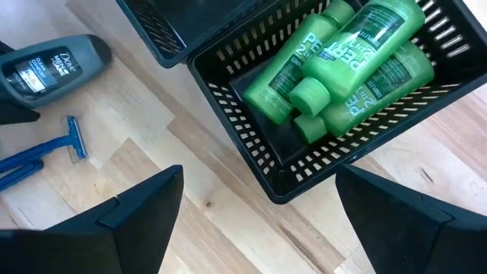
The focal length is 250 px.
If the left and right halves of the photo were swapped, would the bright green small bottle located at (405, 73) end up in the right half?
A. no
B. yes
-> A. no
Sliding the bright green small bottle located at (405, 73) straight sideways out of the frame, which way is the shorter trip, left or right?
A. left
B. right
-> B. right
